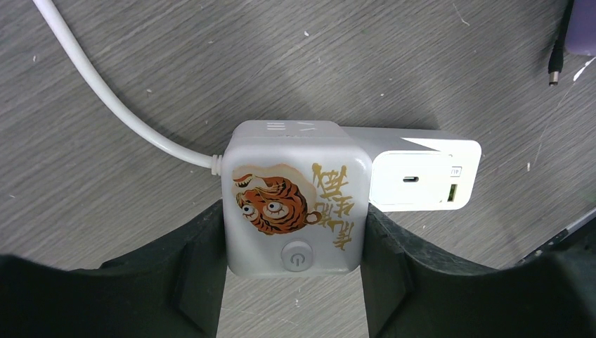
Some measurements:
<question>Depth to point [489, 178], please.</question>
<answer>Point [489, 178] has a depth from the camera of 259 mm.</answer>
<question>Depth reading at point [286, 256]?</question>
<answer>The range from the camera to point [286, 256] is 119 mm.</answer>
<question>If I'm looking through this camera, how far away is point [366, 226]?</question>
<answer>The camera's distance to point [366, 226] comes out to 121 mm.</answer>
